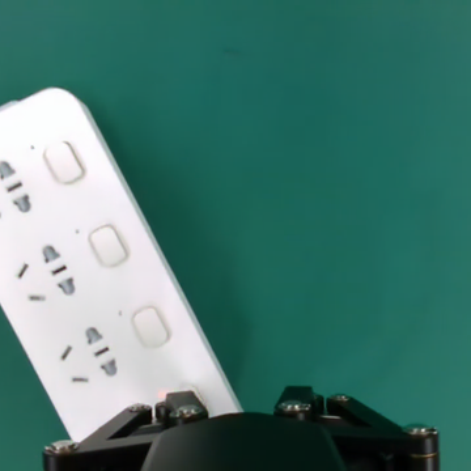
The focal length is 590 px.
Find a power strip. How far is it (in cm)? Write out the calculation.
Pixel: (25, 172)
Edges: (6, 317), (155, 240)
Apparent span = sqrt((155 - 6)^2 + (317 - 240)^2) = 168 px
True span: about 7.6 cm
Depth = focal length * true span / apparent span = 590 * 7.6 / 168 = 26.7 cm
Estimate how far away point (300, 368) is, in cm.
30.7
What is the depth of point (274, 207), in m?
0.302
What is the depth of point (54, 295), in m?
0.271
